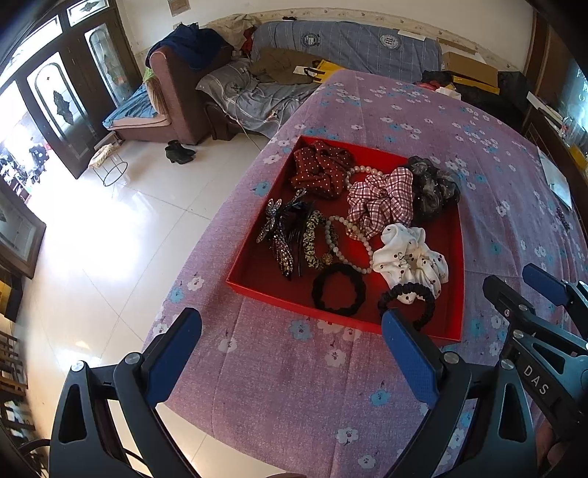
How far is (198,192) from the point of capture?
1378mm

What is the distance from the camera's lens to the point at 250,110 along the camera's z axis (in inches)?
47.92

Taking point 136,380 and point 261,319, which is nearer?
point 136,380

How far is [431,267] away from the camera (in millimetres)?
193

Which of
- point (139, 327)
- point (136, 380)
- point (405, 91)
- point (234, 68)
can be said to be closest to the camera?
point (136, 380)

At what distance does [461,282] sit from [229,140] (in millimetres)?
1823

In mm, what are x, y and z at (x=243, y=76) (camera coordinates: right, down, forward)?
(-352, -1222, 1269)

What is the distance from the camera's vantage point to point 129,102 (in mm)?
1717

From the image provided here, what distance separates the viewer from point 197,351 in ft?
0.64

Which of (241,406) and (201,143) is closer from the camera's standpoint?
(241,406)

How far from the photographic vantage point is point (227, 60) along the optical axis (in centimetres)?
129.8

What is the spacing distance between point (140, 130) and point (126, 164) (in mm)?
374

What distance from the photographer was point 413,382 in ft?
0.23

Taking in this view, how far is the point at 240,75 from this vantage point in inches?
49.62

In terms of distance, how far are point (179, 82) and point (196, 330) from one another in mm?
1712

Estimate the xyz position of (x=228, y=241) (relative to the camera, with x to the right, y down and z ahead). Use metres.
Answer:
(-0.075, -0.005, 0.255)

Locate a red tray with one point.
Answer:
[257, 291]

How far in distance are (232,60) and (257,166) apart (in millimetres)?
1777
